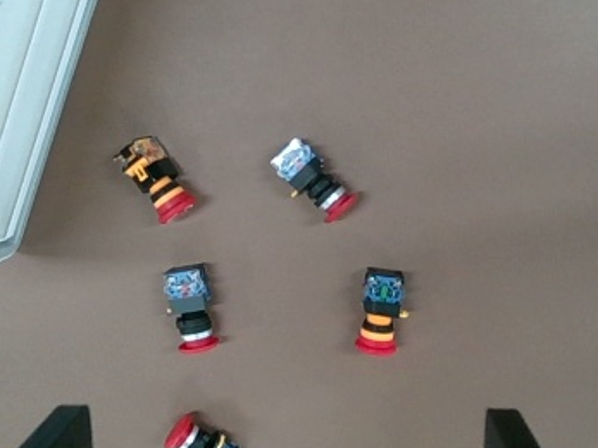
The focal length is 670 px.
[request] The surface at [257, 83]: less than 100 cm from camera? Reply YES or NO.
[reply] YES
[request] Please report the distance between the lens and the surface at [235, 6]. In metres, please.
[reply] 0.595 m
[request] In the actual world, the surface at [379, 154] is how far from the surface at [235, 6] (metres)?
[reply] 0.187 m
